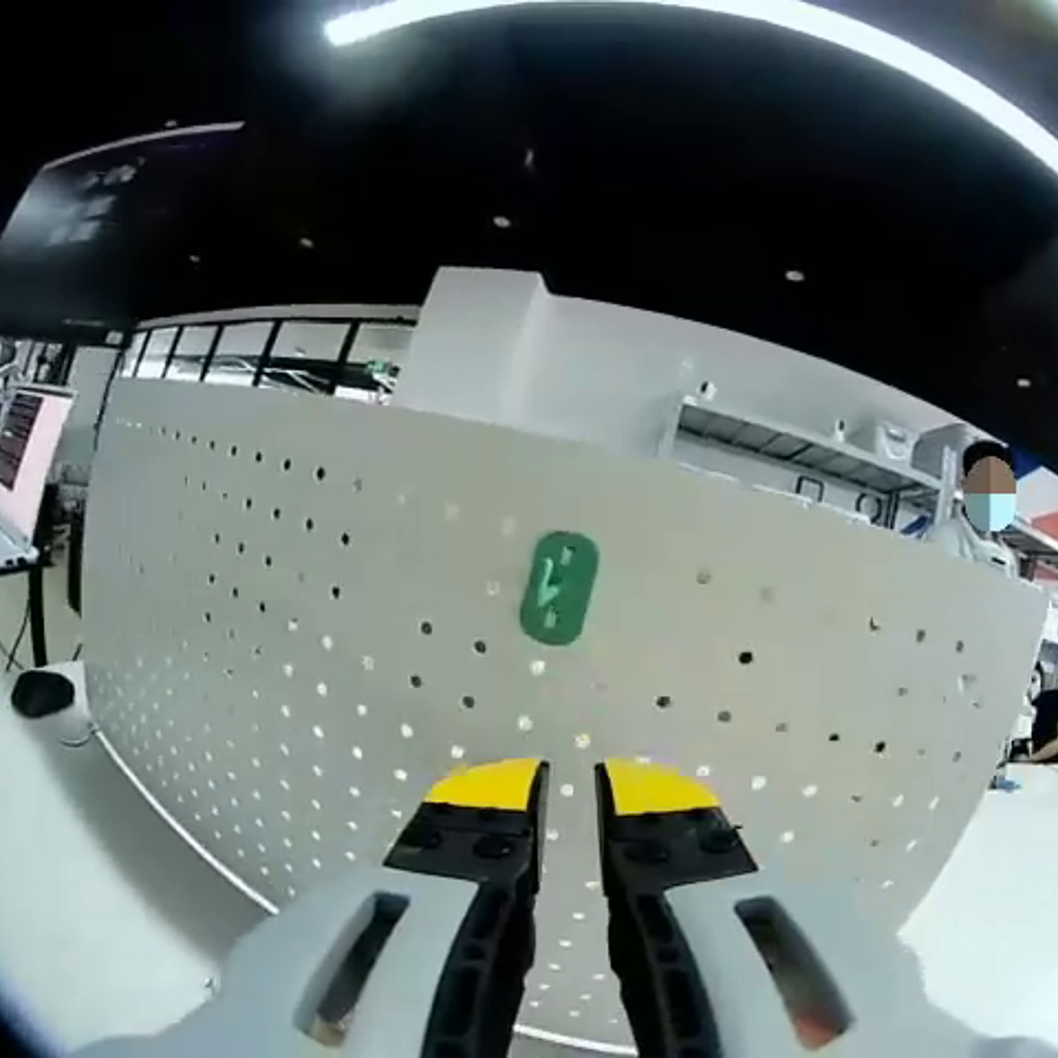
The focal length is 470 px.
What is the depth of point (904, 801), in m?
0.15
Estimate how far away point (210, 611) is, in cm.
22.0
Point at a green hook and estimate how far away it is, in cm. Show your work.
Position in the image: (560, 587)
Opposite edges: (546, 642), (572, 532)
Span in the image = √((572 − 546)² + (642 − 532)²) = 113 px
True span ≈ 4.4 cm
Depth = focal length × true span / span in the image = 470 × 4.4 / 113 = 18.3 cm
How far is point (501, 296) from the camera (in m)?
2.61
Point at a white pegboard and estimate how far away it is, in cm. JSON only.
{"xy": [274, 640], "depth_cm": 20.9}
